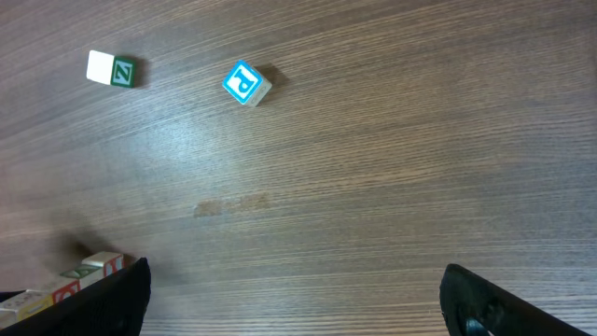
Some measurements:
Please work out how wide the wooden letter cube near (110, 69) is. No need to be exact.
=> 3 centimetres
